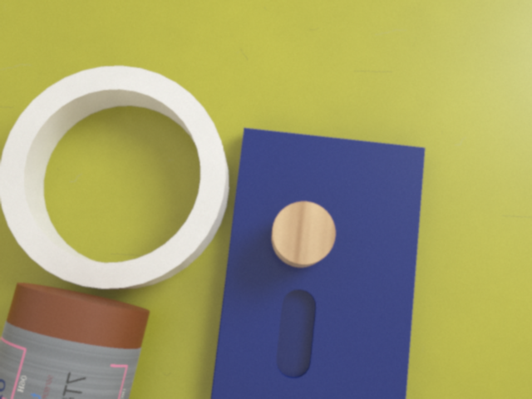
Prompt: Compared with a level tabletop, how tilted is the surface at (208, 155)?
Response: 0 deg

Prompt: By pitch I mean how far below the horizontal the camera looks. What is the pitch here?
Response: 81 deg

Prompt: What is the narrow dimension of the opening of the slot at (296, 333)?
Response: 15 mm

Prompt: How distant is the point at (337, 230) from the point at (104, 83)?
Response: 122 mm

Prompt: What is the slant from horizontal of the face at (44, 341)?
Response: 5 deg

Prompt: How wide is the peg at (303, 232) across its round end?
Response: 25 mm

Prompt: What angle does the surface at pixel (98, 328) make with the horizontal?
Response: 33 deg

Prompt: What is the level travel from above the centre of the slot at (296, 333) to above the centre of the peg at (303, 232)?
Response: 41 mm

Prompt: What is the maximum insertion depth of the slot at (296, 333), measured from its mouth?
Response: 5 mm

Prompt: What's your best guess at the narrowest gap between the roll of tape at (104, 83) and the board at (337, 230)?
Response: 4 mm

